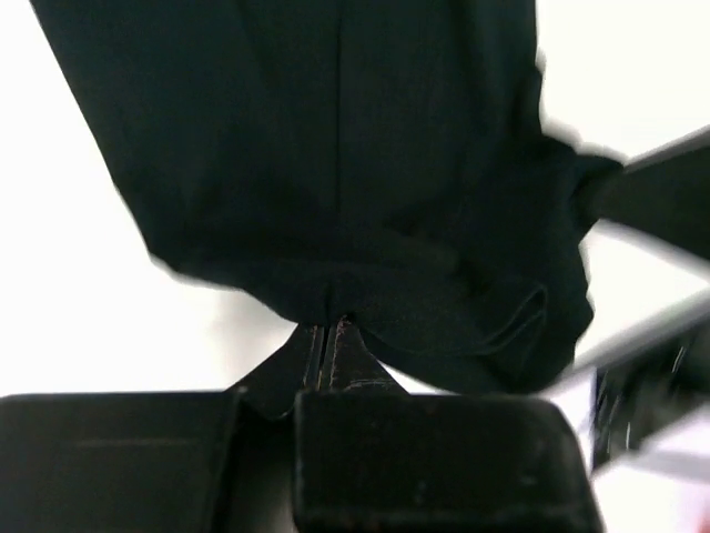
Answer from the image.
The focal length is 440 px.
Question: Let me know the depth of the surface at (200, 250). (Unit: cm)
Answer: 21.7 cm

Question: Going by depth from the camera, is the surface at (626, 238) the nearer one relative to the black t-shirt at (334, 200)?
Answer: no

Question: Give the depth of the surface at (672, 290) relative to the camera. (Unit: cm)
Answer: 36.0 cm

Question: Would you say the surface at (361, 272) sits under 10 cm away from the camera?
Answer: no

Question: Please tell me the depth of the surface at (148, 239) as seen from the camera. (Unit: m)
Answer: 0.213 m

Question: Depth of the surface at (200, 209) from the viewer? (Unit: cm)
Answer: 21.4 cm

